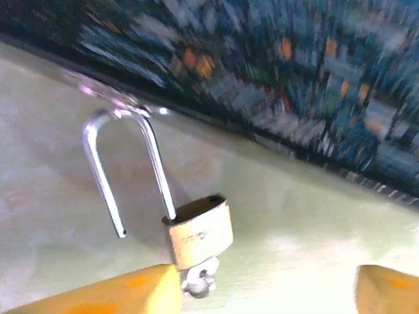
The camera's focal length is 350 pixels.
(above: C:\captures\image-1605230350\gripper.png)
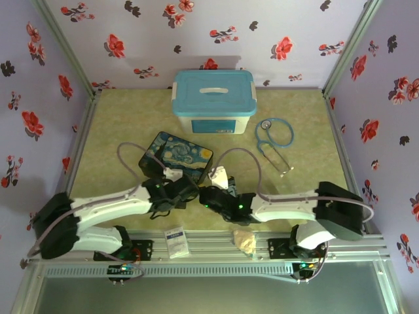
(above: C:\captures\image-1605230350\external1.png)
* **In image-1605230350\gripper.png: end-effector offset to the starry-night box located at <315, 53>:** 1.4 centimetres to the right, 4.8 centimetres up and 3.4 centimetres forward.
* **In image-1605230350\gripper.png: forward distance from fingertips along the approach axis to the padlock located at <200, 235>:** 4.9 centimetres.
